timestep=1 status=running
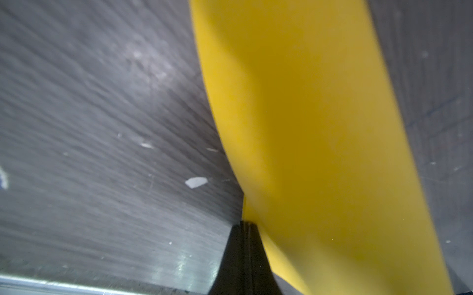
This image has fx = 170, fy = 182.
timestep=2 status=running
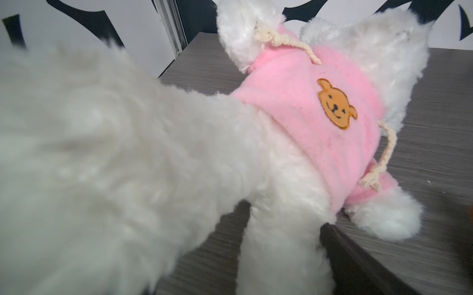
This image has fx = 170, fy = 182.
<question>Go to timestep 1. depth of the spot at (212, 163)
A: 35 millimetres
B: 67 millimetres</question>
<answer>B</answer>
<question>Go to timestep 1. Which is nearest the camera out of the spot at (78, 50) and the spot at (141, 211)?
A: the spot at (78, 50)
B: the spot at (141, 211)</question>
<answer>A</answer>
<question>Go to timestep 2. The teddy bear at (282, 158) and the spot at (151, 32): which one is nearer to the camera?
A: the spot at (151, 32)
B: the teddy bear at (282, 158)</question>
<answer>B</answer>
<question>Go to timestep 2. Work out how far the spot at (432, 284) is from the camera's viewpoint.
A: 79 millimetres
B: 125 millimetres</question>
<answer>B</answer>
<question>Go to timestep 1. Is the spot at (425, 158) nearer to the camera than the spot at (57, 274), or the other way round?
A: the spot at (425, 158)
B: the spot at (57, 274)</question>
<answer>A</answer>
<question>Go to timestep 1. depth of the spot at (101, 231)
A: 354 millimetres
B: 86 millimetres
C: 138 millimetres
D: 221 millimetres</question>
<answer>B</answer>
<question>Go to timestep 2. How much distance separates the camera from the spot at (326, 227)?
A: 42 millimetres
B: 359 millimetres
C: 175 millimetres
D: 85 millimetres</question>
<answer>D</answer>
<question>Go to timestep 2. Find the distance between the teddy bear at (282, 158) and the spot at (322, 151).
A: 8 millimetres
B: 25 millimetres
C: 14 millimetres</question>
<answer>B</answer>
